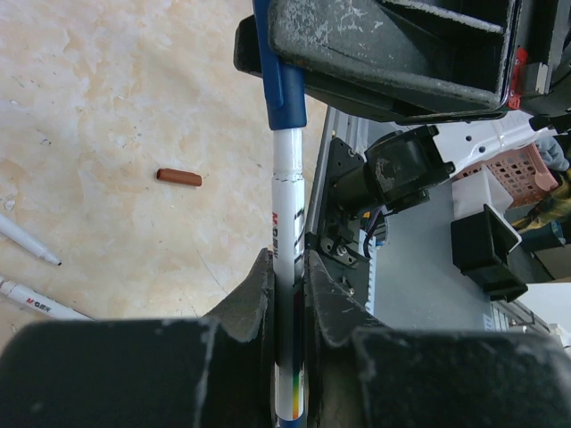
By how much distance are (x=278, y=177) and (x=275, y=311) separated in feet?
0.15

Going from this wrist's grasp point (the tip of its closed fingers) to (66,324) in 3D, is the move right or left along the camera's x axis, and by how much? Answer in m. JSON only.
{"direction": "left", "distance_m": 0.024}

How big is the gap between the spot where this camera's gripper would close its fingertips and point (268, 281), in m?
0.04

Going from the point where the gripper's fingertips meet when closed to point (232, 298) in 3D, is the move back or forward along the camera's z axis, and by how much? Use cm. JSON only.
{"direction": "back", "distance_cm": 5.5}

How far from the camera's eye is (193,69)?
1.311 ft

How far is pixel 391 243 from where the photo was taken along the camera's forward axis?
21.77 inches

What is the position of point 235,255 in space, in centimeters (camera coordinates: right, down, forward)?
(-5.6, 4.2, 35.6)

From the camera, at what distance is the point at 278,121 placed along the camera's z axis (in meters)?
0.10

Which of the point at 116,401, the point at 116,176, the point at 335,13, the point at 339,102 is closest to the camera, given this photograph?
the point at 116,401

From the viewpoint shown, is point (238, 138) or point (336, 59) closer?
point (336, 59)

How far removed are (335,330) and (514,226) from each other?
2.982 ft

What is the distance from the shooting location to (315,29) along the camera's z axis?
87 millimetres

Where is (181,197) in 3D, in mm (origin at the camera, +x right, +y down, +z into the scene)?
(-105, -17, 337)

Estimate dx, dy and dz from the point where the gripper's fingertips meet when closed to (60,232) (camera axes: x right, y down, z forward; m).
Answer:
(-0.173, -0.006, 0.109)

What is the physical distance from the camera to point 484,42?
11.2 centimetres

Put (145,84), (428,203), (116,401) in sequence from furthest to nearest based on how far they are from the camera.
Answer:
(428,203) > (145,84) > (116,401)

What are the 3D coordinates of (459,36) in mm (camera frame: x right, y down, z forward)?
(54, -57, 111)

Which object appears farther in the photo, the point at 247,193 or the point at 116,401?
the point at 247,193

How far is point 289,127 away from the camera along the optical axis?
9.5 centimetres

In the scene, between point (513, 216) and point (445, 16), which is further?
point (513, 216)

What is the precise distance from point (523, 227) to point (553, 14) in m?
0.85

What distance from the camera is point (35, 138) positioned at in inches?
10.53

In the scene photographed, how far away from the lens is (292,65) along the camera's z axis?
3.58 inches

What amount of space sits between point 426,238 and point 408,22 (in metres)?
0.59

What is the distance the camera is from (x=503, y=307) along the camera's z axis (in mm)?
759

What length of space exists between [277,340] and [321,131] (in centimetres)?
45.6

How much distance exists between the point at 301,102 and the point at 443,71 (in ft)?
0.18
